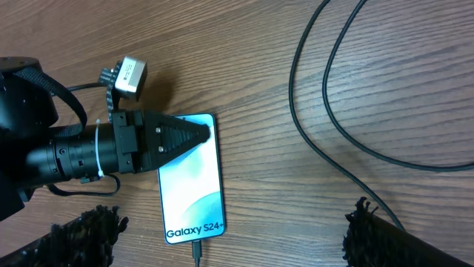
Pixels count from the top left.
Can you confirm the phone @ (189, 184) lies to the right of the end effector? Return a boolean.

false

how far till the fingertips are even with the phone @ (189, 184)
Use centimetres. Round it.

19cm forward.

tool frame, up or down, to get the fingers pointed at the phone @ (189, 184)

Down.

